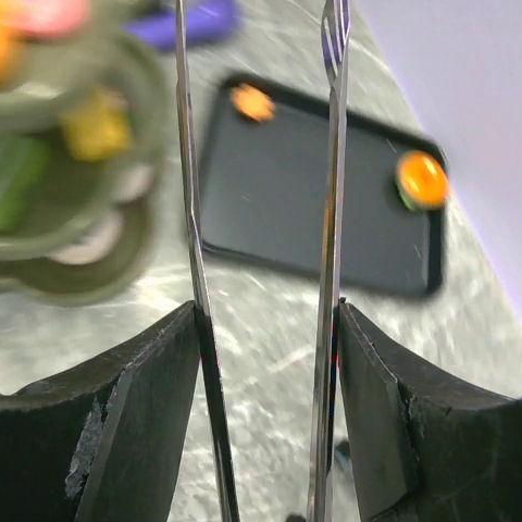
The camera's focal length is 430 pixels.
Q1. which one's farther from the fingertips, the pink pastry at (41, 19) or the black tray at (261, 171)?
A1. The black tray.

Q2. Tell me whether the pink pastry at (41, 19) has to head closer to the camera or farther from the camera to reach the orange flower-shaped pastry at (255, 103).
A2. Farther.

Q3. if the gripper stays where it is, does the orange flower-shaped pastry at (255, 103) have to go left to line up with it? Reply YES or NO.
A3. NO.

